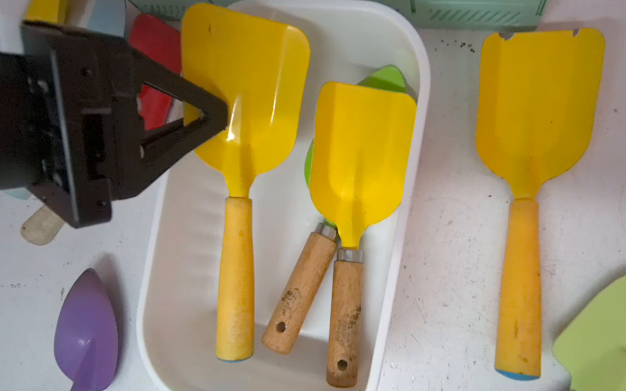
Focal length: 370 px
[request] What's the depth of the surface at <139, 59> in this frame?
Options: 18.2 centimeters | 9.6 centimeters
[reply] 18.2 centimeters
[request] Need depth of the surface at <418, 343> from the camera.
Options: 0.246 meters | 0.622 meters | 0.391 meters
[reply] 0.246 meters
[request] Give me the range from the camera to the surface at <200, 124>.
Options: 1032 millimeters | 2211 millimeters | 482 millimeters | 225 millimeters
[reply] 225 millimeters
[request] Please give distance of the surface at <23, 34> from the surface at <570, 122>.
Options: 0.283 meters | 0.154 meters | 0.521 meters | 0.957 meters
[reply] 0.283 meters
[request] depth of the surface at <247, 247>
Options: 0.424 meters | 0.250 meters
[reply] 0.250 meters
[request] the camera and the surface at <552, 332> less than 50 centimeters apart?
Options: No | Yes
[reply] Yes
